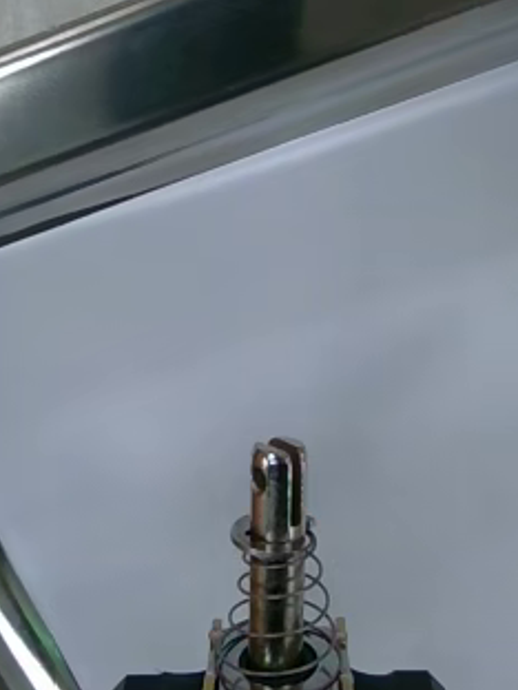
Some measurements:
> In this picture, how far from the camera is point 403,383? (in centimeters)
~13.0 cm
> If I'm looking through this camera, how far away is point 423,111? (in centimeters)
~11.7 cm
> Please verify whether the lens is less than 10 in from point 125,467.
yes
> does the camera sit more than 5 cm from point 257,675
yes
